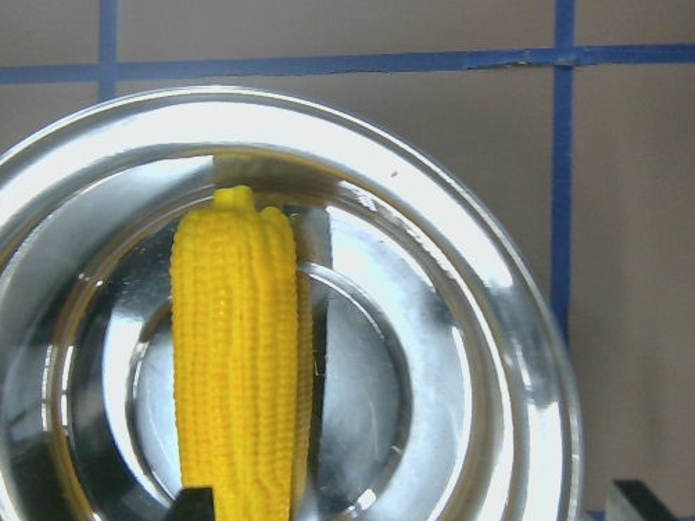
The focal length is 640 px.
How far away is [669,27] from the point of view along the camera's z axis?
32.2 cm

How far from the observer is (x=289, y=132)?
209mm

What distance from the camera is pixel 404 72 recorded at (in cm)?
33.5

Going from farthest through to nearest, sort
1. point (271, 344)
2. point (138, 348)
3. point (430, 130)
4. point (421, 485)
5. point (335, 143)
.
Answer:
point (430, 130) → point (138, 348) → point (421, 485) → point (271, 344) → point (335, 143)

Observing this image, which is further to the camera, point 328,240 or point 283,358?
point 328,240

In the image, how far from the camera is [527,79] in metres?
0.329

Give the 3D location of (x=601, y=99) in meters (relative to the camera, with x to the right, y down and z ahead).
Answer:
(0.129, -0.082, 0.325)

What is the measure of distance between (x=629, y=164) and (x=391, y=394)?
6.55 inches

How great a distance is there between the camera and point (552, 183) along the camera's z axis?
32.7 cm

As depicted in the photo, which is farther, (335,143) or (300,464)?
(300,464)

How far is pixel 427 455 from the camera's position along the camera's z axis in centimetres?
28.8

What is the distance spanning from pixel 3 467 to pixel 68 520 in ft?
0.131

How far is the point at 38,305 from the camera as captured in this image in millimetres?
266

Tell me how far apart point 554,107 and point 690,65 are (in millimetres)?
70

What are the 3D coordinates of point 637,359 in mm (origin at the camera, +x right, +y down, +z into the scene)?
(146, 50, 321)

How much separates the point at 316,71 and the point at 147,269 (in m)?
0.134

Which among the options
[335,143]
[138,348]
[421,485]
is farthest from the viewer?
[138,348]

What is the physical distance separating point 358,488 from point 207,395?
0.305ft

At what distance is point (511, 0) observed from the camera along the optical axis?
13.00 inches

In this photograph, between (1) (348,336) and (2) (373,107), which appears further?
(2) (373,107)

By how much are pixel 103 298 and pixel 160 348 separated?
0.037 m

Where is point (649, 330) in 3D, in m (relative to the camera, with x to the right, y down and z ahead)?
(0.152, 0.035, 0.321)

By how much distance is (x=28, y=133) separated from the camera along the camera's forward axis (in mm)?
355
